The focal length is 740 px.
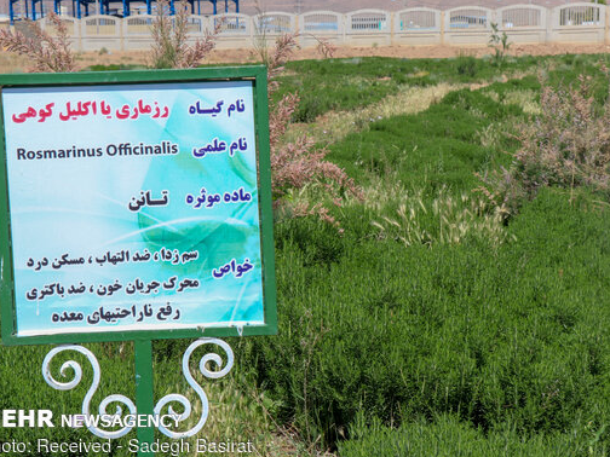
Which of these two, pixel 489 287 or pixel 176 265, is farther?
pixel 489 287

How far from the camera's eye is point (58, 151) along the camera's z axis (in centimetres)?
260

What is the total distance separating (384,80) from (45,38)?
21.1 m

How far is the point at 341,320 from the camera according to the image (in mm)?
3696

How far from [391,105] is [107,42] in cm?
4632

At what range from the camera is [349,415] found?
134 inches

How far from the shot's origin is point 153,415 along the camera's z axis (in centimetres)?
272

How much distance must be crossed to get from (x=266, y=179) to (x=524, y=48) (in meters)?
47.3

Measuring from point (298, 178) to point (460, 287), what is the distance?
1.16m

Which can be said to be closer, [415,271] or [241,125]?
[241,125]

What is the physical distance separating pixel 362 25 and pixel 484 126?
155ft

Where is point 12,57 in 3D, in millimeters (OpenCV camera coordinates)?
(-17763, -10417, 45521)

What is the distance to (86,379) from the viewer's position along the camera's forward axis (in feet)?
11.4

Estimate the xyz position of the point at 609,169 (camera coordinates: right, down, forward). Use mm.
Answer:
(2993, -577, 7161)

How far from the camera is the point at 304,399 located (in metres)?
3.35

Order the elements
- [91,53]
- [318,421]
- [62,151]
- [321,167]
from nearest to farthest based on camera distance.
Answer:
1. [62,151]
2. [318,421]
3. [321,167]
4. [91,53]

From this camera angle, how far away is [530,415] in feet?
10.4

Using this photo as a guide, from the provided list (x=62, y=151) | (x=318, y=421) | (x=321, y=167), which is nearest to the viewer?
(x=62, y=151)

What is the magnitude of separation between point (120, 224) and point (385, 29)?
53896mm

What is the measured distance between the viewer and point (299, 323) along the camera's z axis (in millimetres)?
3700

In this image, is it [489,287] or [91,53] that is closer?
[489,287]

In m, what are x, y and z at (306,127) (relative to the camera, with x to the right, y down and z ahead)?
(0.04, -1.92, 14.05)

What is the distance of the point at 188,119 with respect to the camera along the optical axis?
8.61ft
